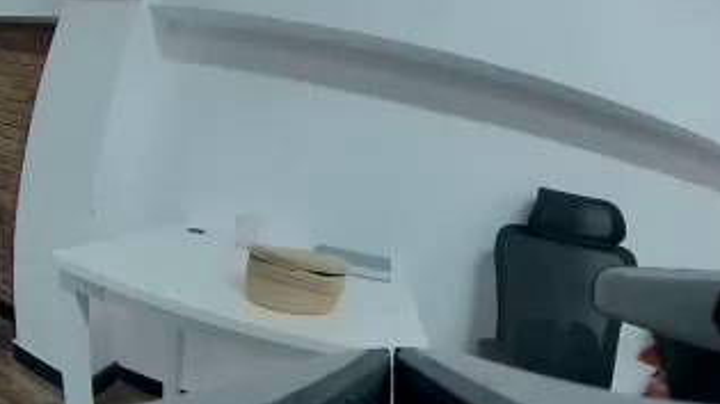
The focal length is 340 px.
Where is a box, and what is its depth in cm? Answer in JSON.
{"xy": [296, 277], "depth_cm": 63.6}
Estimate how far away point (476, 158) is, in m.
1.194
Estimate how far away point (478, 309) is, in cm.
117.7
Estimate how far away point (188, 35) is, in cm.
117.0
